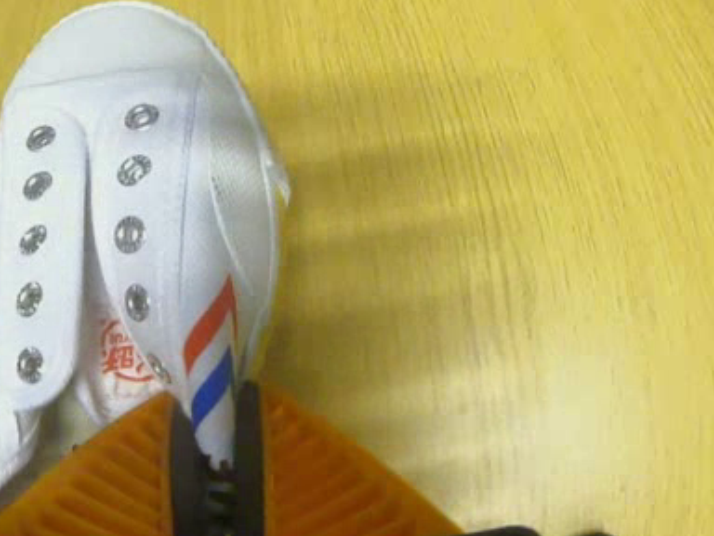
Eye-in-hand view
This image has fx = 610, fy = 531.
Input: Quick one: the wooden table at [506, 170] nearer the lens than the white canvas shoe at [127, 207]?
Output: No
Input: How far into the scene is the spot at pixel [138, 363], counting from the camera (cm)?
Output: 14.8 cm
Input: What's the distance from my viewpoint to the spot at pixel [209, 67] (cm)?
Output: 16.5 cm
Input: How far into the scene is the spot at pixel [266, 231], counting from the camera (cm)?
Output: 16.4 cm
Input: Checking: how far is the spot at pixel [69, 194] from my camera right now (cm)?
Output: 14.8 cm
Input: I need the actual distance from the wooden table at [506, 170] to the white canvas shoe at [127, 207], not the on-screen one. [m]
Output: 0.172 m
